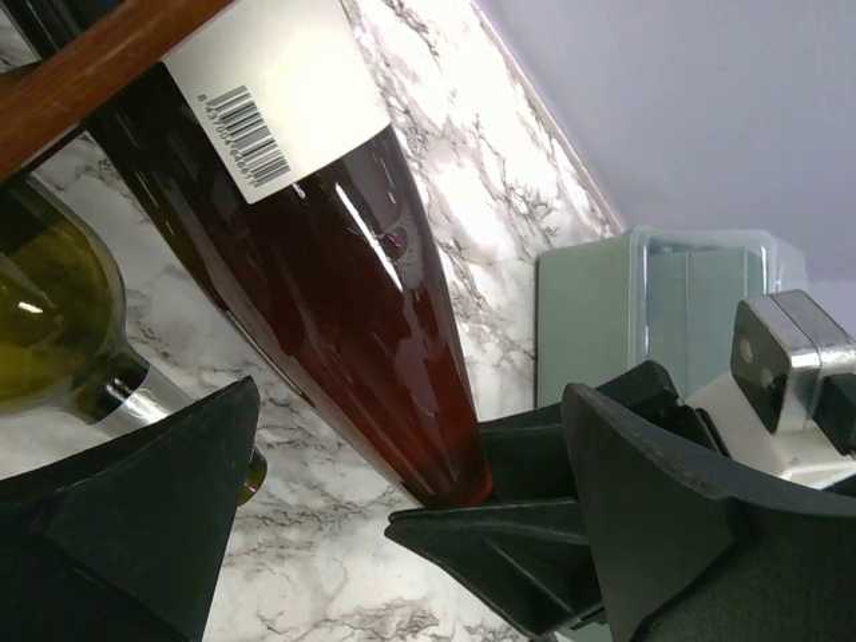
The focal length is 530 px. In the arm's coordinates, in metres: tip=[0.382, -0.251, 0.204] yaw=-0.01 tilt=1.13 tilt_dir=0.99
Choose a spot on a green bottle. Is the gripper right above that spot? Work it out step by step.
Green bottle: pixel (54, 321)
Spot straight below the gripper: (365, 388)
Error right in the image: about -0.063 m
Error up in the image: about 0.020 m
Image right, in the arm's axes = (cos(yaw), sin(yaw)) = (cos(-0.01), sin(-0.01)) = (1.000, -0.010)
Image up, in the arm's axes = (-sin(yaw), cos(yaw)) = (0.010, 1.000)
Move = error right * image right + error up * image up = -0.063 * (1.000, -0.010) + 0.020 * (0.010, 1.000) = (-0.063, 0.021) m
Target = tip + move = (0.382, -0.251) + (-0.063, 0.021) = (0.319, -0.230) m
Distance to move = sqrt((-0.063)^2 + 0.021^2) = 0.066 m
Lined up (within 0.02 m)? 0.066 >= 0.02, so no
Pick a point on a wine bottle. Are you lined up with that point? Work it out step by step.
Wine bottle: pixel (335, 306)
Spot straight below the gripper: (365, 388)
Error right in the image: about -0.015 m
Error up in the image: about 0.024 m
Image right, in the arm's axes = (cos(yaw), sin(yaw)) = (cos(-0.01), sin(-0.01)) = (1.000, -0.010)
Image up, in the arm's axes = (-sin(yaw), cos(yaw)) = (0.010, 1.000)
Move = error right * image right + error up * image up = -0.015 * (1.000, -0.010) + 0.024 * (0.010, 1.000) = (-0.015, 0.024) m
Target = tip + move = (0.382, -0.251) + (-0.015, 0.024) = (0.367, -0.227) m
Distance to move = sqrt((-0.015)^2 + 0.024^2) = 0.028 m
Lined up (within 0.02 m)? 0.028 >= 0.02, so no
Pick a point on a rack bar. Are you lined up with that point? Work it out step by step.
Rack bar: pixel (92, 72)
Spot straight below the gripper: (365, 388)
Error right in the image: about -0.080 m
Error up in the image: about 0.061 m
Image right, in the arm's axes = (cos(yaw), sin(yaw)) = (cos(-0.01), sin(-0.01)) = (1.000, -0.010)
Image up, in the arm's axes = (-sin(yaw), cos(yaw)) = (0.010, 1.000)
Move = error right * image right + error up * image up = -0.080 * (1.000, -0.010) + 0.061 * (0.010, 1.000) = (-0.079, 0.062) m
Target = tip + move = (0.382, -0.251) + (-0.079, 0.062) = (0.303, -0.189) m
Distance to move = sqrt((-0.079)^2 + 0.062^2) = 0.100 m
Lined up (within 0.02 m)? 0.100 >= 0.02, so no
